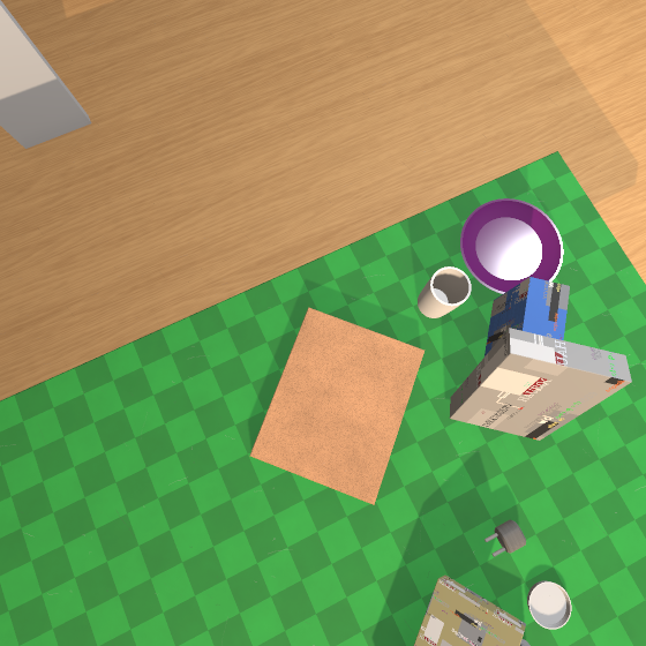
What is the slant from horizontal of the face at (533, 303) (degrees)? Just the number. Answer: 1
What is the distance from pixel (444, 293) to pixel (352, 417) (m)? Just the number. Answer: 0.227
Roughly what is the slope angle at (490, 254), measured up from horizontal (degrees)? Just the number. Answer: 0
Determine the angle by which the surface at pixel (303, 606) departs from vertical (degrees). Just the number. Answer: 90
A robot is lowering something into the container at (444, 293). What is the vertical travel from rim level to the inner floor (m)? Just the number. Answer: 0.080
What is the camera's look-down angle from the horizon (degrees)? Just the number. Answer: 78
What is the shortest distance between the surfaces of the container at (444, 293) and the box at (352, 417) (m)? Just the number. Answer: 0.052
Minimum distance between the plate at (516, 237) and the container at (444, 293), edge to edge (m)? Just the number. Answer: 0.044
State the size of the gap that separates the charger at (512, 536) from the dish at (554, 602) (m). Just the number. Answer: 0.050
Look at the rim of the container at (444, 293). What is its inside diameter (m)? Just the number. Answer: 0.047
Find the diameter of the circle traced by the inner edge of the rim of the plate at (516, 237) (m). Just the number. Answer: 0.148
